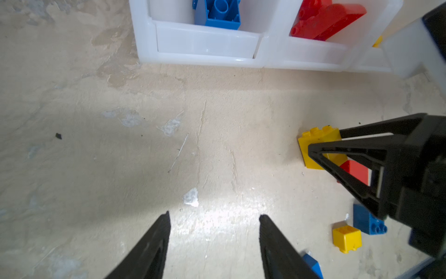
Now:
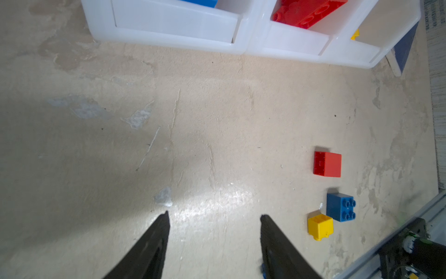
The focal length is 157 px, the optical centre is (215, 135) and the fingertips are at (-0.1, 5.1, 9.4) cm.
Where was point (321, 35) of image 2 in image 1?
[339, 46]
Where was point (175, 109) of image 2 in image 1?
[201, 118]
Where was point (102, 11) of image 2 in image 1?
[149, 40]
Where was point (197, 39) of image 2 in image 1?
[222, 57]
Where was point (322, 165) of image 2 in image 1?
[347, 174]
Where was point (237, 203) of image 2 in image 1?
[258, 208]
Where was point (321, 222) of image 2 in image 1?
[348, 233]
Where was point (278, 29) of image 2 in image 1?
[296, 43]
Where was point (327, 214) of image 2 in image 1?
[355, 225]
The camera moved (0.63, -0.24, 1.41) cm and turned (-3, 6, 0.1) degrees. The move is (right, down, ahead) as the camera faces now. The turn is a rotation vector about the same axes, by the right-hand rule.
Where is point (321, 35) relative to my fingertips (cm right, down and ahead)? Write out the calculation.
Same point in image 1: (339, 46)
Lens distortion: small
Corrected for the turn = (339, 46) rotated by (3, -6, -0.1) degrees = (317, 42)
Shift in y = 42 - 35 = 7 px, too small to triangulate
Estimated depth ~ 16.8 cm
Right of the camera ~ 11.4 cm
Down from the camera ~ -10.0 cm
Offset = (right, down, depth) - fingertips = (11.4, -10.0, 16.8) - (-0.1, 5.1, 9.4) = (11.5, -15.1, 7.4) cm
Between the fingers? no
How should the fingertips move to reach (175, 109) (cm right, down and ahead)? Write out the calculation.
Same point in image 1: (201, 118)
Lens distortion: small
Corrected for the turn = (201, 118) rotated by (3, -6, -0.1) degrees = (184, 109)
Shift in x = 184 - 175 = 9 px, too small to triangulate
Estimated depth ~ 15.0 cm
Right of the camera ~ -3.8 cm
Down from the camera ~ -2.3 cm
Offset = (right, down, depth) - fingertips = (-3.8, -2.3, 15.0) - (-0.1, 5.1, 9.4) = (-3.7, -7.4, 5.6) cm
Between the fingers? no
